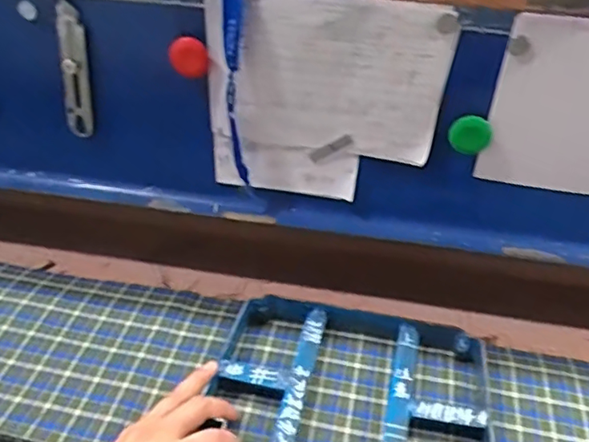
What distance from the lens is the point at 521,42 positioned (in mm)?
509

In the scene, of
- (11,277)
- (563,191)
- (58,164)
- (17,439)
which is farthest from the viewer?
(58,164)

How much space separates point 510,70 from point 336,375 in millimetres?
340

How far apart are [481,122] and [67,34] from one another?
414mm

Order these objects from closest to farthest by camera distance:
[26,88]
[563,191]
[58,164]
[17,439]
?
[17,439] → [563,191] → [26,88] → [58,164]

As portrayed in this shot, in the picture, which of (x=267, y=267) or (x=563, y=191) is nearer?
(x=563, y=191)

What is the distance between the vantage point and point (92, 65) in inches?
23.85

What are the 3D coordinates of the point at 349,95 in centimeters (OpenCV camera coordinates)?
(5.3, -12.1, 56.1)

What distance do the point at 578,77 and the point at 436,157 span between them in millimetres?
144

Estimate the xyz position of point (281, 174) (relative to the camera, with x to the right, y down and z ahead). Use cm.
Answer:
(-1.4, -5.1, 63.8)

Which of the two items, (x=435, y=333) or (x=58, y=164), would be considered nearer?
(x=435, y=333)

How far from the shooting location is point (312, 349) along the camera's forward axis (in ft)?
1.97

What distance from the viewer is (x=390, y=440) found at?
523 mm

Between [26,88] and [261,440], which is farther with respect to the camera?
[26,88]

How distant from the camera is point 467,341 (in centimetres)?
60.6

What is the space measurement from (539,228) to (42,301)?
56.6 cm

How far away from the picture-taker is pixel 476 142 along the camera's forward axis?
1.828 ft

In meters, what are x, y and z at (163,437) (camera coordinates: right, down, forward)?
(-0.109, 0.181, 0.484)

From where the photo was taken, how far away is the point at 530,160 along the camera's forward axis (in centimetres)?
58.0

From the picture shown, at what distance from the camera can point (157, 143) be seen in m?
0.68

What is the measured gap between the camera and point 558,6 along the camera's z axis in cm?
48.4

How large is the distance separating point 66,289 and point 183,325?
15.9cm

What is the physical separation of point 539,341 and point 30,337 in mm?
569
